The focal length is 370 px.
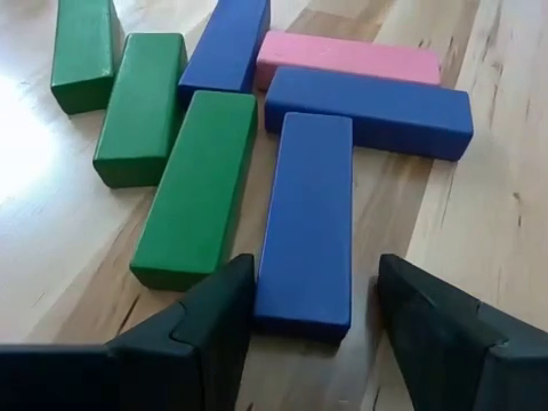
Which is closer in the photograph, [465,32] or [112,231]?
[112,231]

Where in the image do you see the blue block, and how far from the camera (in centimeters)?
[307,217], 10.5 centimeters

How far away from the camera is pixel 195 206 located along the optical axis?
0.354 feet

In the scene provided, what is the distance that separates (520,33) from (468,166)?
0.350 ft

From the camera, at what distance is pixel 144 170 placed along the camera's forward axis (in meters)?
0.124

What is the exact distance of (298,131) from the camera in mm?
124

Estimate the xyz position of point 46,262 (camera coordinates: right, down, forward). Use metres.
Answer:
(-0.069, 0.017, 0.113)

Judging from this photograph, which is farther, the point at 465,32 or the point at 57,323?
the point at 465,32

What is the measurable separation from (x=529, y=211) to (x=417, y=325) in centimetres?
7.5

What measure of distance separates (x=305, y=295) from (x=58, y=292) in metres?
0.072

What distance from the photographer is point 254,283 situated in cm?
10.1

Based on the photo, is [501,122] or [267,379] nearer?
[267,379]

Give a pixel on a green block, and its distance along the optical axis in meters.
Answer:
[196, 187], 0.112 meters

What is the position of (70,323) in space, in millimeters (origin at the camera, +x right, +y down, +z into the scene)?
(-56, 33, 103)

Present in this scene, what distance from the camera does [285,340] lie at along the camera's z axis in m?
0.100

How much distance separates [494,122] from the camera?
14.9 cm

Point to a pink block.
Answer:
[347,56]

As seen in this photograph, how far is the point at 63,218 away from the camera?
0.401 feet

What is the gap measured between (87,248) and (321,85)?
9.8 cm

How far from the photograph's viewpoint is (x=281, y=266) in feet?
0.318
